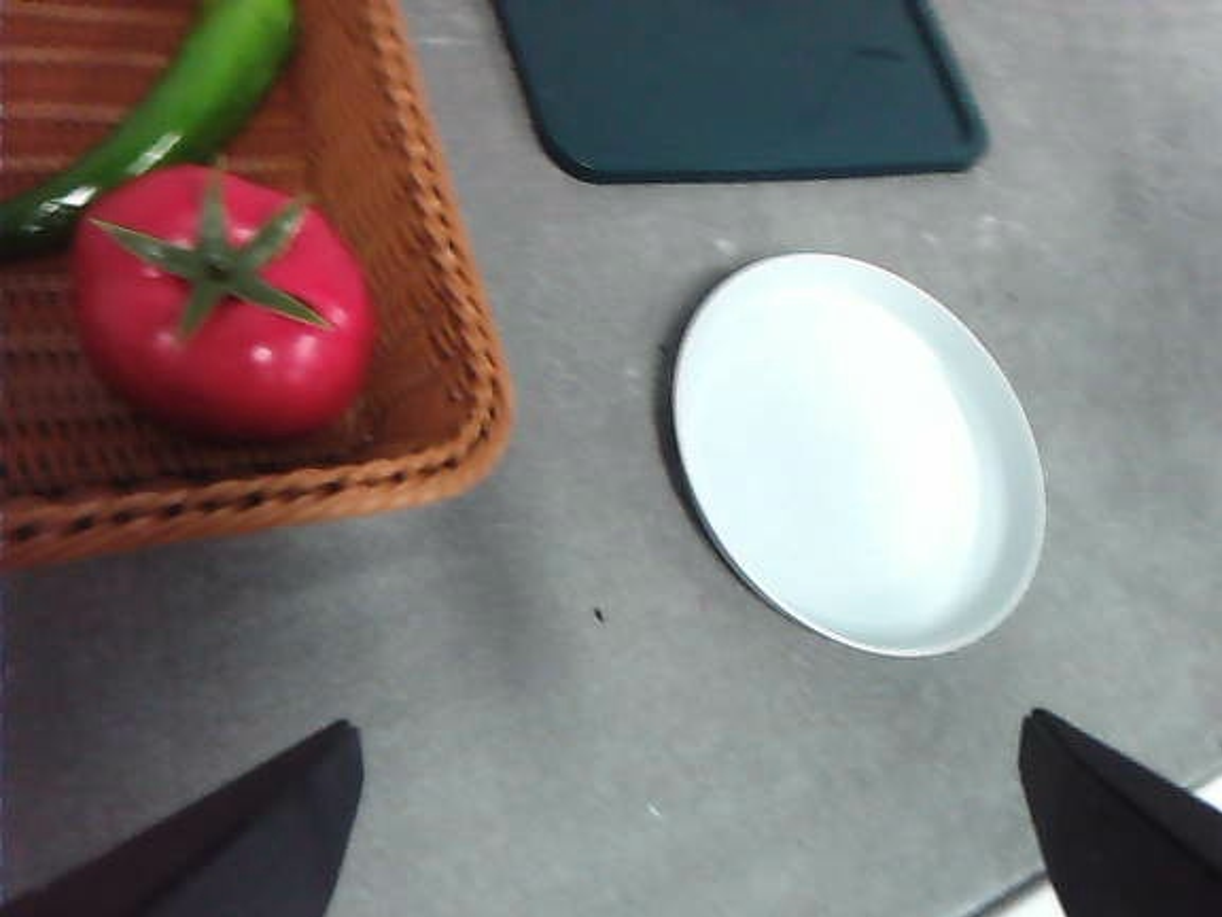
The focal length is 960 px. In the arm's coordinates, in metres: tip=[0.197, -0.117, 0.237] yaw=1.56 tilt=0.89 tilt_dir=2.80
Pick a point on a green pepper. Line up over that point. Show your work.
Green pepper: pixel (160, 115)
Going straight down, the gripper lands at: (439, 893)
Error right in the picture: about -0.125 m
Error up in the picture: about 0.229 m
Picture right, in the arm's axes = (cos(yaw), sin(yaw)) = (cos(1.56), sin(1.56)) = (0.011, 1.000)
Picture up, in the arm's axes = (-sin(yaw), cos(yaw)) = (-1.000, 0.011)
Move = error right * picture right + error up * picture up = -0.125 * (0.011, 1.000) + 0.229 * (-1.000, 0.011) = (-0.230, -0.122) m
Goal = tip + move = (0.197, -0.117) + (-0.230, -0.122) = (-0.033, -0.239) m
Length of the move = sqrt((-0.230)^2 + (-0.122)^2) = 0.260 m
Lined up already (within 0.02 m)? 0.260 >= 0.02, so no
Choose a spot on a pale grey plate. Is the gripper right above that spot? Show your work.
Pale grey plate: pixel (862, 448)
Going straight down, the gripper lands at: (439, 893)
Error right in the picture: about 0.165 m
Error up in the picture: about 0.193 m
Picture right, in the arm's axes = (cos(yaw), sin(yaw)) = (cos(1.56), sin(1.56)) = (0.011, 1.000)
Picture up, in the arm's axes = (-sin(yaw), cos(yaw)) = (-1.000, 0.011)
Move = error right * picture right + error up * picture up = 0.165 * (0.011, 1.000) + 0.193 * (-1.000, 0.011) = (-0.191, 0.167) m
Goal = tip + move = (0.197, -0.117) + (-0.191, 0.167) = (0.006, 0.050) m
Length of the move = sqrt((-0.191)^2 + 0.167^2) = 0.254 m
Lined up (within 0.02 m)? 0.254 >= 0.02, so no
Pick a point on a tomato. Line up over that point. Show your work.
Tomato: pixel (223, 330)
Going straight down, the gripper lands at: (439, 893)
Error right in the picture: about -0.086 m
Error up in the picture: about 0.134 m
Picture right, in the arm's axes = (cos(yaw), sin(yaw)) = (cos(1.56), sin(1.56)) = (0.011, 1.000)
Picture up, in the arm's axes = (-sin(yaw), cos(yaw)) = (-1.000, 0.011)
Move = error right * picture right + error up * picture up = -0.086 * (0.011, 1.000) + 0.134 * (-1.000, 0.011) = (-0.135, -0.085) m
Goal = tip + move = (0.197, -0.117) + (-0.135, -0.085) = (0.062, -0.202) m
Length of the move = sqrt((-0.135)^2 + (-0.085)^2) = 0.160 m
Lined up already (within 0.02 m)? 0.160 >= 0.02, so no
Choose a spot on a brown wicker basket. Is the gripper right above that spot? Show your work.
Brown wicker basket: pixel (433, 404)
Going straight down, the gripper lands at: (439, 893)
Error right in the picture: about -0.028 m
Error up in the picture: about 0.145 m
Picture right, in the arm's axes = (cos(yaw), sin(yaw)) = (cos(1.56), sin(1.56)) = (0.011, 1.000)
Picture up, in the arm's axes = (-sin(yaw), cos(yaw)) = (-1.000, 0.011)
Move = error right * picture right + error up * picture up = -0.028 * (0.011, 1.000) + 0.145 * (-1.000, 0.011) = (-0.145, -0.026) m
Goal = tip + move = (0.197, -0.117) + (-0.145, -0.026) = (0.052, -0.143) m
Length of the move = sqrt((-0.145)^2 + (-0.026)^2) = 0.147 m
Lined up (within 0.02 m)? 0.147 >= 0.02, so no
